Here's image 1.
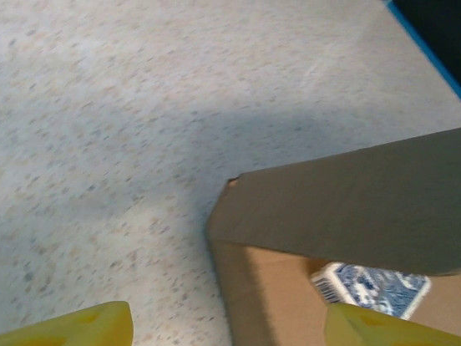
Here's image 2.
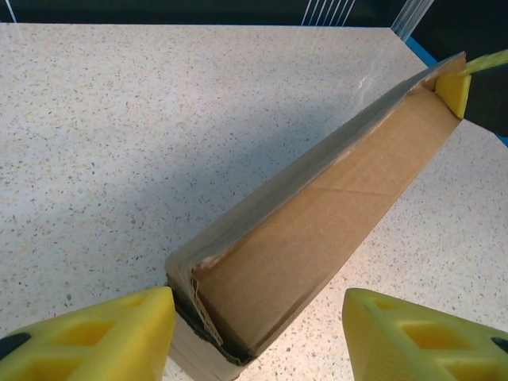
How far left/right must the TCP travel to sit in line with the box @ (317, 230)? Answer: right 1.1 inches
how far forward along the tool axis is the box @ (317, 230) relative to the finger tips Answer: 2.4 inches
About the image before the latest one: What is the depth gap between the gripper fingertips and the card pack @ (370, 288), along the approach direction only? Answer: 4.4 inches
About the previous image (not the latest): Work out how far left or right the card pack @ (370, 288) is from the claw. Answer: right 4.0 inches
